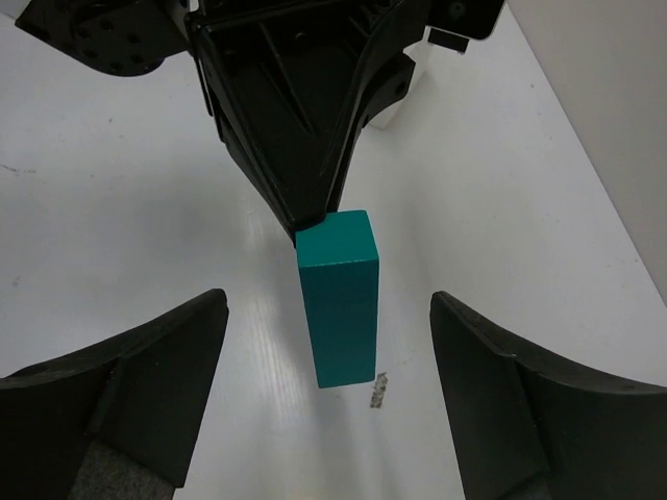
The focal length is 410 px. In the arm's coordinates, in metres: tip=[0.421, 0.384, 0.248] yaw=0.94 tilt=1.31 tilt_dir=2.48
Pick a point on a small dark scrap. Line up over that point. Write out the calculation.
Small dark scrap: at (377, 391)
Where the gripper would land: (326, 299)
Error right in the picture ≈ 0.064 m
Error up in the picture ≈ -0.008 m
Picture right, in the arm's axes = (cos(yaw), sin(yaw)) = (cos(0.94), sin(0.94)) = (0.590, 0.808)
Picture up, in the arm's axes = (-sin(yaw), cos(yaw)) = (-0.808, 0.590)
Move = error right × picture right + error up × picture up = 0.064 × (0.590, 0.808) + (-0.008) × (-0.808, 0.590) = (0.044, 0.047) m
New position = tip + move = (0.421, 0.384) + (0.044, 0.047) = (0.465, 0.431) m
Distance to move = √(0.044² + 0.047²) = 0.064 m
Already lined up (within 0.02 m)? 0.064 ≥ 0.02, so no
